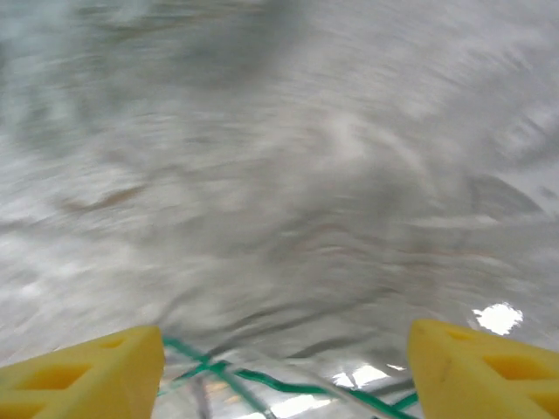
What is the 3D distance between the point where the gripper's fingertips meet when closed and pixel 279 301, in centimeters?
2.7

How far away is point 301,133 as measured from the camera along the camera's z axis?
115 mm

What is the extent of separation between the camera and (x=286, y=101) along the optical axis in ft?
0.38

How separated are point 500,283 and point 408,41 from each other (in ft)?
0.27

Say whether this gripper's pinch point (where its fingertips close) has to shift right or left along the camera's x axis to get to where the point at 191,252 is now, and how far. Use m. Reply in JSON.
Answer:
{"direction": "left", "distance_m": 0.034}

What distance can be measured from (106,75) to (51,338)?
107 millimetres

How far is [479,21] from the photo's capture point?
0.10 m

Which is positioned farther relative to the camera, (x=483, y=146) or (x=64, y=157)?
(x=64, y=157)

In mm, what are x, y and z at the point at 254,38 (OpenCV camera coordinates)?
(-9, -59, 116)

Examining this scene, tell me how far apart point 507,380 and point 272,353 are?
78mm

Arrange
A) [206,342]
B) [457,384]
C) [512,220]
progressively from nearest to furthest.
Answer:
[457,384] → [512,220] → [206,342]

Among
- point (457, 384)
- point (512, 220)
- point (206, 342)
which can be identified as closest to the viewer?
point (457, 384)

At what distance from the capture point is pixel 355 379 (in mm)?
117

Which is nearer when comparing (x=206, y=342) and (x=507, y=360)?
(x=507, y=360)

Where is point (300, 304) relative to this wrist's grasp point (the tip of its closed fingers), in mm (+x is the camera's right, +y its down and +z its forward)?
(6, -3, 26)

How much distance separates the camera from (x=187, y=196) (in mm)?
124

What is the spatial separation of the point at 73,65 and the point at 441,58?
0.13 metres

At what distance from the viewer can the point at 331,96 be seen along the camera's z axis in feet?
0.37

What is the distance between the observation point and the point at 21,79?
5.26 inches

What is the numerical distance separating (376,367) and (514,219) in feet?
0.21

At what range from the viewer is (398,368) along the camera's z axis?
114 millimetres

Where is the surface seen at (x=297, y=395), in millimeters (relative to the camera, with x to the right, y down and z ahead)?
(6, 66, 121)

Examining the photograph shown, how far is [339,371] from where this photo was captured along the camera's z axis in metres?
0.12

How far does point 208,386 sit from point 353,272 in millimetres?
69

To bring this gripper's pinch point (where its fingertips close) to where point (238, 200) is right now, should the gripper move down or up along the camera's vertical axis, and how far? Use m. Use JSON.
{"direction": "up", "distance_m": 0.039}

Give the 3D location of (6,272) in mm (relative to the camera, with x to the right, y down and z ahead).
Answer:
(-114, 26, 140)
